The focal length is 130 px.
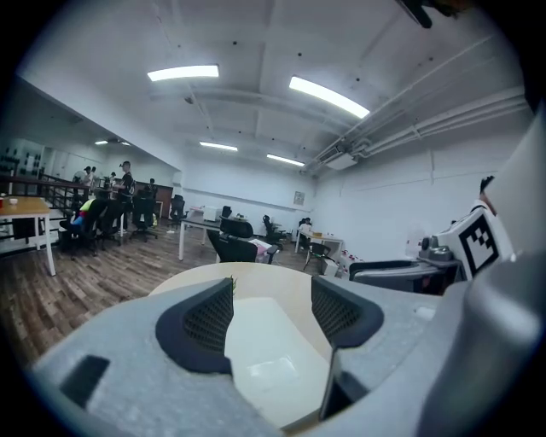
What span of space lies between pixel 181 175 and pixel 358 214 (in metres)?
6.393

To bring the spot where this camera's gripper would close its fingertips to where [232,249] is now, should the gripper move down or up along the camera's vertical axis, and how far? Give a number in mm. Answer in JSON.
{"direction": "down", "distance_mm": 243}

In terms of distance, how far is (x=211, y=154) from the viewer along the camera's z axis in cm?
484.2

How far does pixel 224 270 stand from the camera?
0.751 m

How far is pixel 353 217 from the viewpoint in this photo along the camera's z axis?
3163 millimetres

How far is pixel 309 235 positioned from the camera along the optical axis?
3276 mm

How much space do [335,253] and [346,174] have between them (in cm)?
248.1

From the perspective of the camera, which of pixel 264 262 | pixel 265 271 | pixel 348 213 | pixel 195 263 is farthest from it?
pixel 348 213

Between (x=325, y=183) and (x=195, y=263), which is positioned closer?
(x=195, y=263)

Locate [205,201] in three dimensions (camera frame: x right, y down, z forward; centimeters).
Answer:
(-281.0, -53.1, 503.2)

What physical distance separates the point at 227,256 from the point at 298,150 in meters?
4.204

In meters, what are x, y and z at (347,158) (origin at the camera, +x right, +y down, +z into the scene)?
(1.953, -1.466, 2.939)

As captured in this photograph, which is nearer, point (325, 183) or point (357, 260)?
point (357, 260)

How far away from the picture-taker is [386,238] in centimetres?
209.9

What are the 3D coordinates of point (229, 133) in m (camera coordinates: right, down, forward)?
(-1.442, -2.693, 3.770)

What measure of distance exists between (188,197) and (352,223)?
19.901 feet

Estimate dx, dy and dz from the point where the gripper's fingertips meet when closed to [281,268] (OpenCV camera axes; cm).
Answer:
(6.5, 36.6, 85.0)

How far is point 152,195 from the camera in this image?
7.088ft

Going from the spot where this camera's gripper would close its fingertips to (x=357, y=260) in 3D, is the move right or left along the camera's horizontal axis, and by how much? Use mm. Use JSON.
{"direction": "right", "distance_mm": 1812}

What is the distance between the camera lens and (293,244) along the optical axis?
16.928ft

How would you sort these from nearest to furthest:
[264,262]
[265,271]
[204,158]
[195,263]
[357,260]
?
[265,271]
[264,262]
[195,263]
[357,260]
[204,158]

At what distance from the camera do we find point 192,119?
301.6 centimetres

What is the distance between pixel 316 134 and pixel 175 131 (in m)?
4.586

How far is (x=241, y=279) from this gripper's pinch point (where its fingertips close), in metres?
0.699

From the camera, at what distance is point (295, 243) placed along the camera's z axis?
5.281 metres

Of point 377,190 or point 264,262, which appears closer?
point 264,262

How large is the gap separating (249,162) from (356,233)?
181.80 inches
